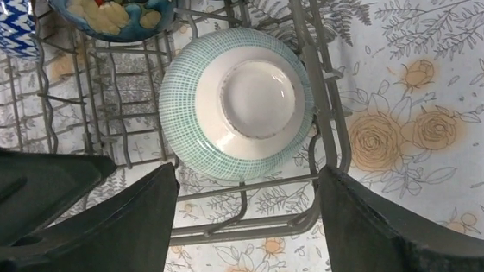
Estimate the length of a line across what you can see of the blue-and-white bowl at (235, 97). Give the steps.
Real size ≈ 9.8 cm
Edge pixels: (220, 31), (251, 178)
Size in the image = √((251 - 220)² + (178 - 31)²) = 150 px
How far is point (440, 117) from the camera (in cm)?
24.9
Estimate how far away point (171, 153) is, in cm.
35.9
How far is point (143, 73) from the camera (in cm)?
37.1
